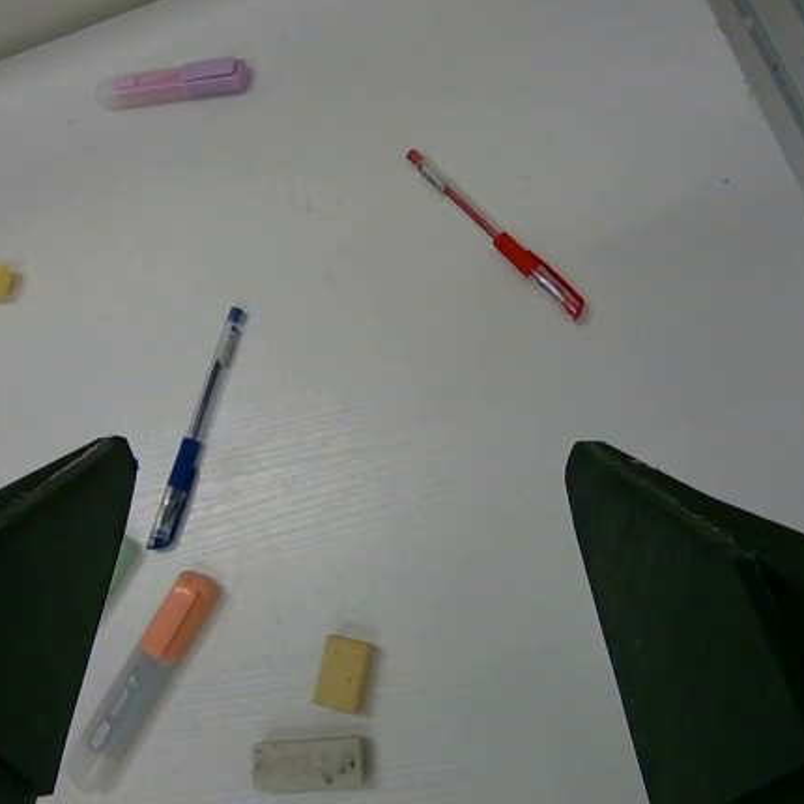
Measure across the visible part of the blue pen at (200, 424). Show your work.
True size ≈ 14.6 cm
Edge pixels: (159, 548), (239, 308)
Size in the image = sqrt((239 - 159)^2 + (548 - 308)^2) = 253 px
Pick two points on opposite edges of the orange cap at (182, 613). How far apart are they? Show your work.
True size ≈ 4.8 cm
Edge pixels: (155, 660), (205, 576)
Size in the image = sqrt((205 - 155)^2 + (660 - 576)^2) = 98 px
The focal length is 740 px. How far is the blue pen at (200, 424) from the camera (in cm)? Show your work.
Distance from the camera = focal length * true size / size in the image = 740 * 14.6 / 253 = 42.7 cm
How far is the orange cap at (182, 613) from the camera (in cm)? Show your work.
Distance from the camera = focal length * true size / size in the image = 740 * 4.8 / 98 = 36.2 cm
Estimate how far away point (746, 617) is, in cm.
8.1
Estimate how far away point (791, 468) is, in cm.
33.8
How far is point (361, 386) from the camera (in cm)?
41.2
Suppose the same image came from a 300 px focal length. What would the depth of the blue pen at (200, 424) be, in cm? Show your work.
Distance from the camera = focal length * true size / size in the image = 300 * 14.6 / 253 = 17.3 cm
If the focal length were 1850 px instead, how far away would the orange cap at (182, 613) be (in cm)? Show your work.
Distance from the camera = focal length * true size / size in the image = 1850 * 4.8 / 98 = 90.6 cm
